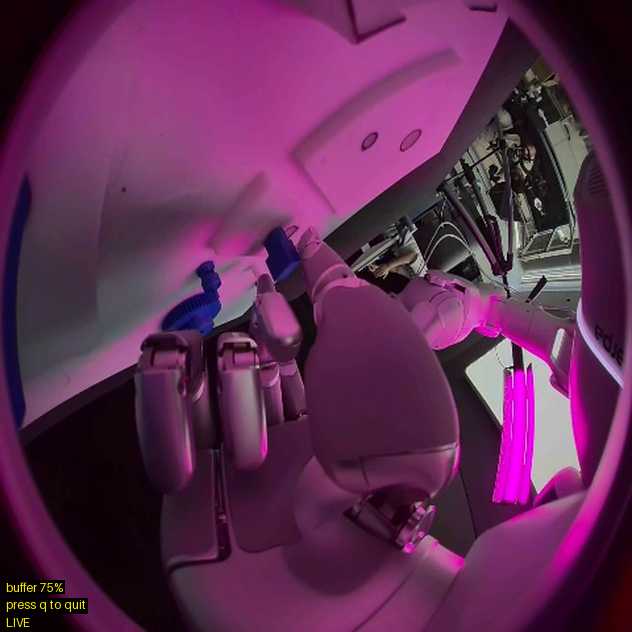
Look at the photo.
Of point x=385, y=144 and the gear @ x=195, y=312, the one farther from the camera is the gear @ x=195, y=312.
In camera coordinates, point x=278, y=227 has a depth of 119 millimeters.
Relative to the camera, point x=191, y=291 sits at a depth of 126 millimeters.
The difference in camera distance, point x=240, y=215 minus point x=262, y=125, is 32 millimeters.
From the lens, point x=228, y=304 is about 217 millimeters away.
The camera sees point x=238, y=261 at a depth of 142 millimeters.
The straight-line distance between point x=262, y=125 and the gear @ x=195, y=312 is 128 millimeters.
